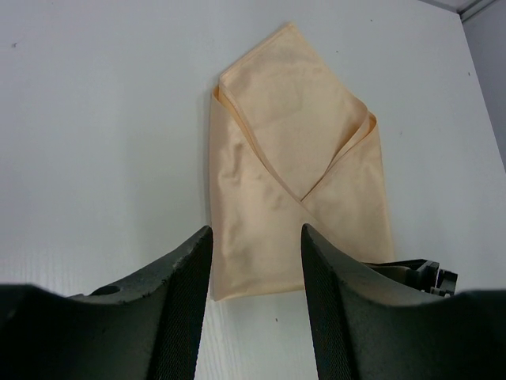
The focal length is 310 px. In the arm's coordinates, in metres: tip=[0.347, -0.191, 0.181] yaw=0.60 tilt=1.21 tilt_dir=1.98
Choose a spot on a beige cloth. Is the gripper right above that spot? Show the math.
Beige cloth: at (296, 150)
Going straight down, the gripper lands at: (178, 256)
Offset right in the picture ~ 0.134 m
Offset up in the picture ~ 0.131 m
Picture right, in the arm's axes = (cos(yaw), sin(yaw)) = (cos(0.60), sin(0.60)) = (0.825, 0.565)
Picture up, in the arm's axes = (-sin(yaw), cos(yaw)) = (-0.565, 0.825)
Move = offset right * picture right + offset up * picture up = 0.134 * (0.825, 0.565) + 0.131 * (-0.565, 0.825) = (0.037, 0.184) m
Target = tip + move = (0.347, -0.191) + (0.037, 0.184) = (0.384, -0.007) m
Distance to move = sqrt(0.037**2 + 0.184**2) = 0.188 m
Lined up (within 0.02 m)? 0.188 >= 0.02, so no
